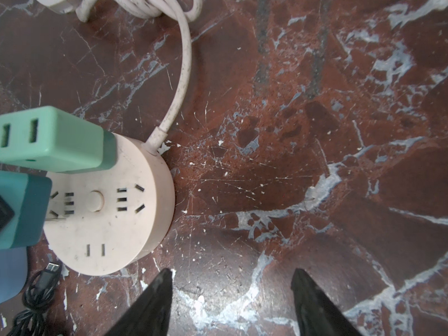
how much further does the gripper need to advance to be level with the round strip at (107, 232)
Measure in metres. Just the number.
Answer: 0.043
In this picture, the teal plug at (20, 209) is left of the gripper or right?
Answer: left
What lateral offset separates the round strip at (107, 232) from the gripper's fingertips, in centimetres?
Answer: left by 8.8
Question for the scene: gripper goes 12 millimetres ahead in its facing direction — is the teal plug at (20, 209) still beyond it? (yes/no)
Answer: Yes
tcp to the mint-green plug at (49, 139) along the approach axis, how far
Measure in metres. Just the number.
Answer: 0.032
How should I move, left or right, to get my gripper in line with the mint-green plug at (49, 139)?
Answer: left
